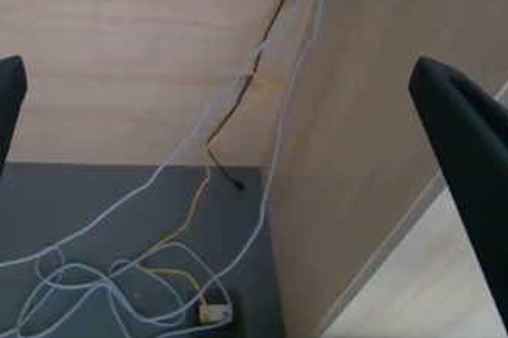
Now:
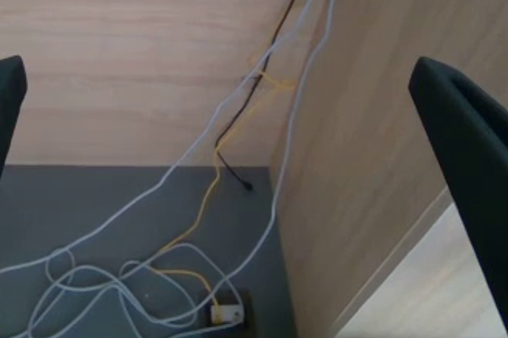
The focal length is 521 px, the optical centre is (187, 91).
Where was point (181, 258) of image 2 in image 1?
[170, 257]
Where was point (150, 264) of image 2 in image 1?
[140, 263]
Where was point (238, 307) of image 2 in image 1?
[227, 307]
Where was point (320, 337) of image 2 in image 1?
[307, 336]
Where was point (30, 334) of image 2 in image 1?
[18, 331]
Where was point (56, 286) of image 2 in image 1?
[45, 283]
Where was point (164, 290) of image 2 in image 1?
[153, 289]
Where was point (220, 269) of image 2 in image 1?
[209, 268]
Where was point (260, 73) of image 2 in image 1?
[250, 72]
